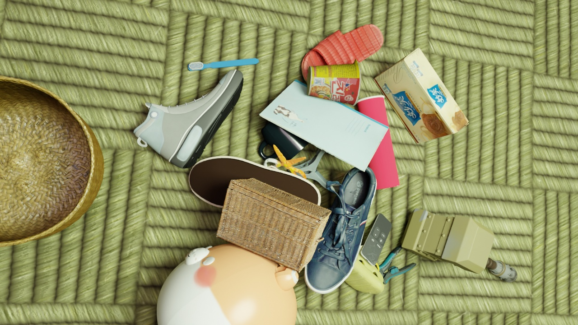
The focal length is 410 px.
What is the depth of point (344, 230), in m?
0.807
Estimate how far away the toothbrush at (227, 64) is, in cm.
96.9
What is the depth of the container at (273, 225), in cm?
79.9
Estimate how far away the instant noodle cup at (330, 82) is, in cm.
95.5
